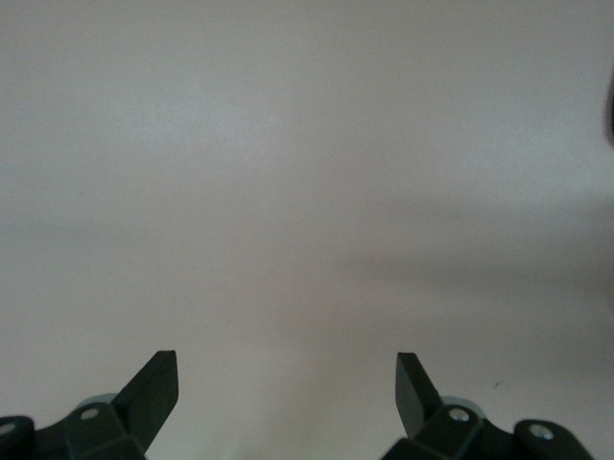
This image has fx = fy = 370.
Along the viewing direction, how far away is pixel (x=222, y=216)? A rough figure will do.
59 cm.
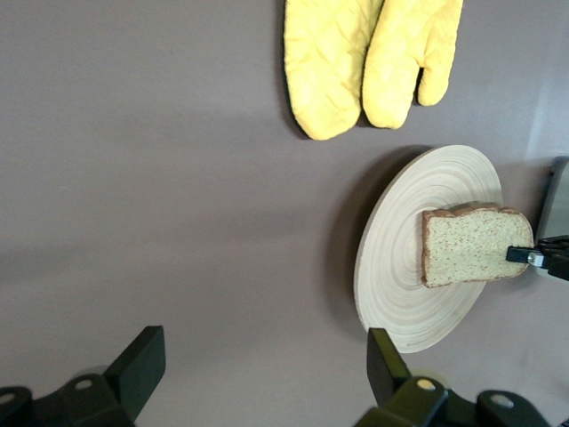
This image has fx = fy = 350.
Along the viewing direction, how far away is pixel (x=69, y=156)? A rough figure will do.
27 cm.
